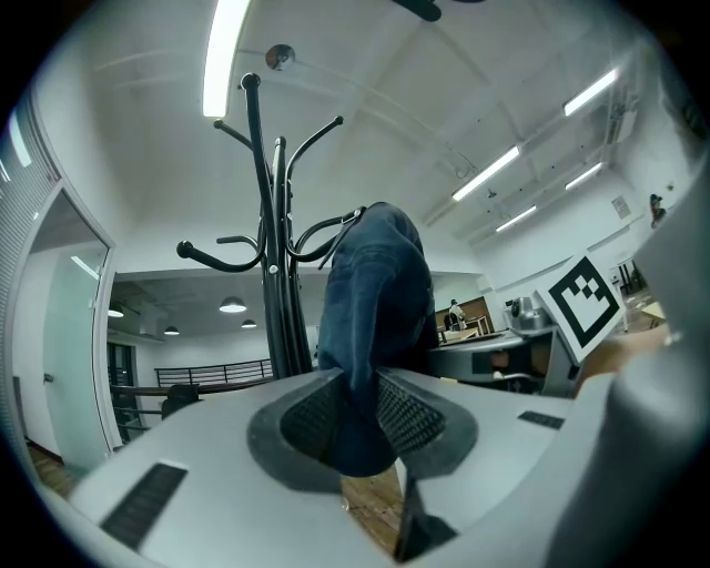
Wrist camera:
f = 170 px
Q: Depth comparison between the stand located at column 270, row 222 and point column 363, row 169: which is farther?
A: Point column 363, row 169.
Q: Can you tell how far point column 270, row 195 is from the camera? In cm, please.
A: ~20.1 centimeters.
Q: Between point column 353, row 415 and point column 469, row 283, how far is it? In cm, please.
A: ~611.3 centimeters.
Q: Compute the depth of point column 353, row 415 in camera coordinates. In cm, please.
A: ~9.8 centimeters.
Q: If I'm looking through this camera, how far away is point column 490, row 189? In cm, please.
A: ~248.5 centimeters.
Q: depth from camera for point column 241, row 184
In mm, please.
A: ~1702 millimeters.
